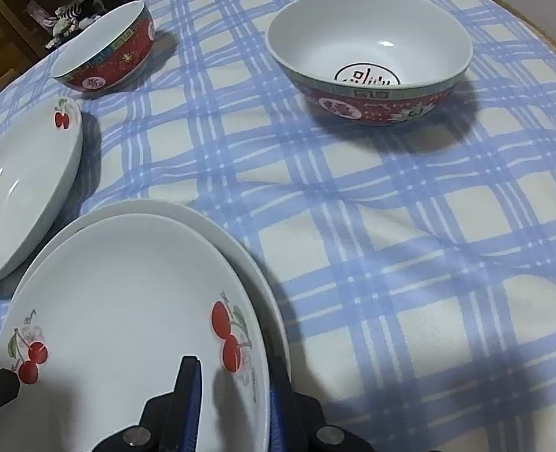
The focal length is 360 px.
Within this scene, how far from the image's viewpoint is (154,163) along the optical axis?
0.701 ft

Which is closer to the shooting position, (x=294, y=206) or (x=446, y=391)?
(x=446, y=391)

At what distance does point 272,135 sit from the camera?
20.8cm

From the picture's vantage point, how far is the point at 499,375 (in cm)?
11.6

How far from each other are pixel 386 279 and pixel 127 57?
10.42 inches

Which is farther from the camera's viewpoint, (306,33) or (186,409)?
(306,33)

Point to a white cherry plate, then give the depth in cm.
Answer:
[127, 331], 15.7 cm

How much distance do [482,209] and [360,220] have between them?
66mm

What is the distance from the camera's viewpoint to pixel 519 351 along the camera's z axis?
0.384 ft

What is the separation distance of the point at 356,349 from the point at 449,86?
0.421 feet

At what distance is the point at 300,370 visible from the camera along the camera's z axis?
139mm

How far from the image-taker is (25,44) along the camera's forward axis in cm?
102.3

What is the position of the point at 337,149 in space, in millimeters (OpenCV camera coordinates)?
(33, -42, 195)

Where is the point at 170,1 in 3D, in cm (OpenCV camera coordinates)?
(-12.1, -28.6, 36.9)

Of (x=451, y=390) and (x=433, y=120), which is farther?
(x=433, y=120)

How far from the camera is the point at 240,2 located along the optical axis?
31.1 centimetres

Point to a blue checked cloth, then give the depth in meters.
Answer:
[463, 268], 0.138 meters

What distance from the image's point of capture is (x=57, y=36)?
104.0 centimetres
